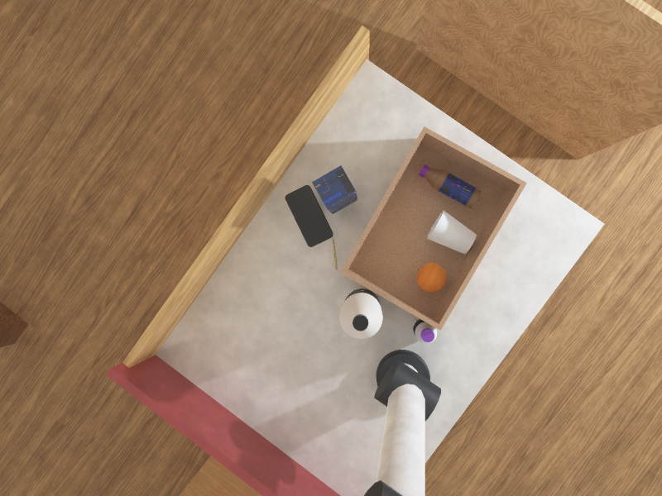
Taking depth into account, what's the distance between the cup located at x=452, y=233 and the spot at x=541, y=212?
The distance is about 0.8 ft.
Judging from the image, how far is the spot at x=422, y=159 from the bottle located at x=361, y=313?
It comes to 1.6 ft.
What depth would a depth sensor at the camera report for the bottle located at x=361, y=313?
3.2 ft.
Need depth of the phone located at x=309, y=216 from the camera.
The depth is 4.1 ft.
